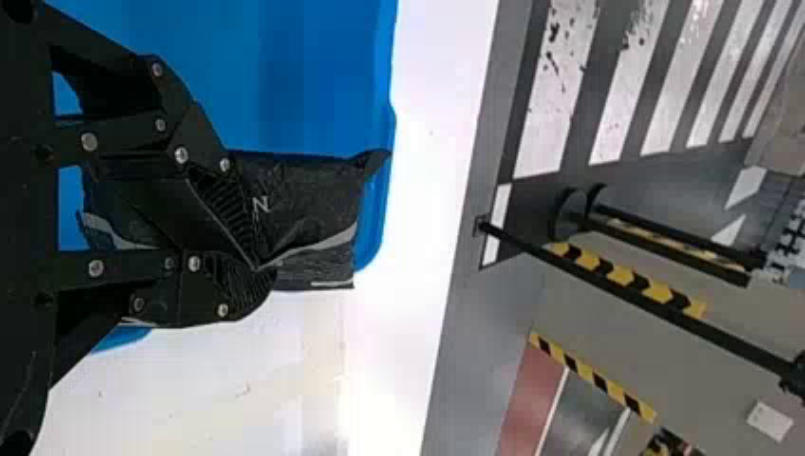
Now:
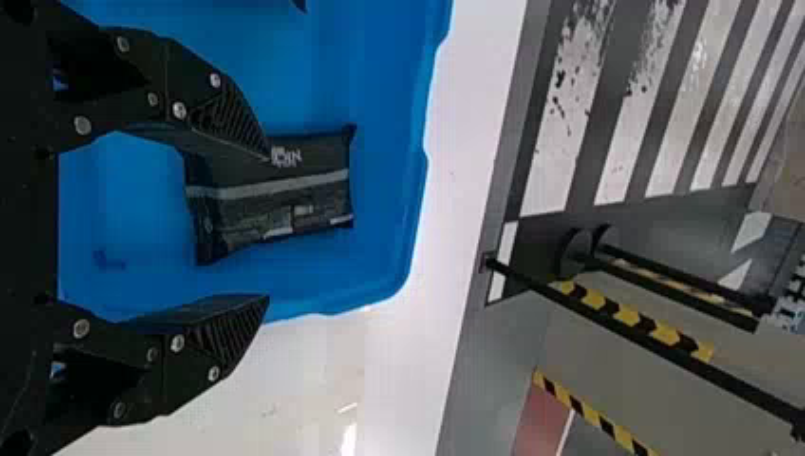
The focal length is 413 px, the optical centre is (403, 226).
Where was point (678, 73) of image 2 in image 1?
[678, 23]
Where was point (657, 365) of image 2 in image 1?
[650, 322]
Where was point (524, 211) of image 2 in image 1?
[518, 173]
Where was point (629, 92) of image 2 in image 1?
[626, 45]
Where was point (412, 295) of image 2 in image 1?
[393, 265]
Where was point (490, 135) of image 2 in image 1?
[473, 89]
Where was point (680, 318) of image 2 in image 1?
[673, 275]
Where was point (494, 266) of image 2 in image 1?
[488, 230]
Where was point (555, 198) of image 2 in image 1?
[549, 159]
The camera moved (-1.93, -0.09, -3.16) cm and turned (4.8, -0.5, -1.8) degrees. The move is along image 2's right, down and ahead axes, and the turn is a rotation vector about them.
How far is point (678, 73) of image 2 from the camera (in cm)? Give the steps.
In image 1: (678, 23)
Lens distortion: small
With the camera's turn undone = (678, 23) rotated by (-4.8, 0.5, 1.8) degrees = (679, 72)
Parallax in x = 679 − 678 = 1 px, too small to triangulate
Depth by eye ≈ 252.7 cm
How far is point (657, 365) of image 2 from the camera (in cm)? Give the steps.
In image 1: (650, 322)
Lens distortion: small
With the camera's turn undone = (650, 322) rotated by (-4.8, 0.5, 1.8) degrees = (657, 368)
Parallax in y = 368 − 365 = 3 px, too small to triangulate
Depth by eye ≈ 207.7 cm
